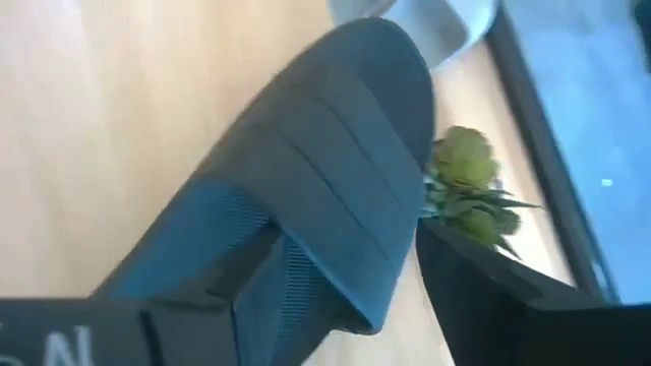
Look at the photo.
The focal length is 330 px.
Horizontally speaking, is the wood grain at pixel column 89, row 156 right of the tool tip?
Nope
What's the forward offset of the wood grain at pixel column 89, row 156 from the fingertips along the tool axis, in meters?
0.053m ahead.
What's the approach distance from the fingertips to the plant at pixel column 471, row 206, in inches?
About 6.4in.
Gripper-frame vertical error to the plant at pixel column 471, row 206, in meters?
It's 0.063m down.
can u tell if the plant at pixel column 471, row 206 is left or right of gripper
It's right for the plant at pixel column 471, row 206.
